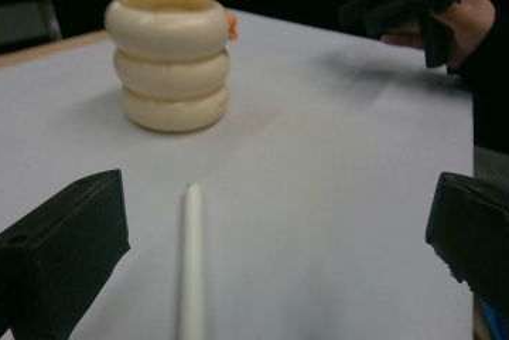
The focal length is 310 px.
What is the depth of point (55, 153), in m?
0.251
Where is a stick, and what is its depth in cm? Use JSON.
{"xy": [192, 261], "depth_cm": 16.9}
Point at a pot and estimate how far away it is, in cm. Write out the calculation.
Pixel: (168, 64)
Opposite edges: (115, 66), (229, 66)
Span in pixels = 229 - 115 = 114 px
Real span ~ 9.6 cm
Distance from the camera = focal length * real span / span in pixels = 310 * 9.6 / 114 = 26.1 cm
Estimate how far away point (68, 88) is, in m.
0.340
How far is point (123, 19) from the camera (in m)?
0.226
